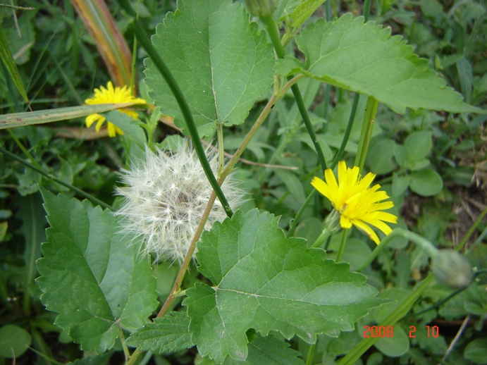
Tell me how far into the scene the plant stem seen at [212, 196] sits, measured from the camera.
188 millimeters

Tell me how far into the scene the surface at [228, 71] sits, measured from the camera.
190 millimeters

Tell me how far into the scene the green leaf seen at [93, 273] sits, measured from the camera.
201 millimeters

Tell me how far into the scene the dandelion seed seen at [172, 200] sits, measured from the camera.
215 millimeters

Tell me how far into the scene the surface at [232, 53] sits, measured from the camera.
189 millimeters

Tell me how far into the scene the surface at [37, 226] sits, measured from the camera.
269 millimeters

